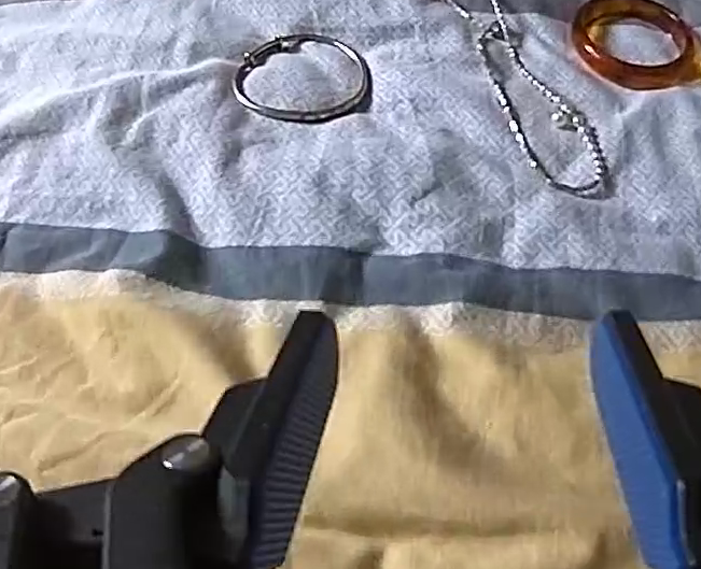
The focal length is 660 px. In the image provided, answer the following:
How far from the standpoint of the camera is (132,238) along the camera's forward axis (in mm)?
274

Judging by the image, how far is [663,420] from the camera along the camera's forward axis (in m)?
0.084

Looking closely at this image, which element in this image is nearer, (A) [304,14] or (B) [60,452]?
(B) [60,452]

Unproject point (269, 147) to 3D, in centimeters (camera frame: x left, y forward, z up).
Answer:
(3.8, 29.9, 6.1)

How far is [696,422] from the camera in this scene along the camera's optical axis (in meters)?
0.083

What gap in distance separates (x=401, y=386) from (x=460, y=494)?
45 mm

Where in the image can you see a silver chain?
[489, 54]

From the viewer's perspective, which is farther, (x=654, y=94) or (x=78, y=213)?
(x=654, y=94)

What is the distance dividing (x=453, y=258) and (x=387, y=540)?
0.380 feet

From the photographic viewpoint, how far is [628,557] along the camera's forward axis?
0.628 feet

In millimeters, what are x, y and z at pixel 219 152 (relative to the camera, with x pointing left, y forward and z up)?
(61, 297, 59)

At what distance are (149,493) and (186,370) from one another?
0.550 feet

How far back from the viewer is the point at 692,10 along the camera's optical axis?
1.144 ft

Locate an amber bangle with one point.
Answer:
(645, 77)

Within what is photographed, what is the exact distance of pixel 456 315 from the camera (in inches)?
9.83

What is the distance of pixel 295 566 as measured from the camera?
0.202 m

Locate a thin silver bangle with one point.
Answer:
[303,114]

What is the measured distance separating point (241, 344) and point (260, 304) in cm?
1.9

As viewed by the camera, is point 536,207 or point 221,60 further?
point 221,60

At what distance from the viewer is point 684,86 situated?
0.314 meters
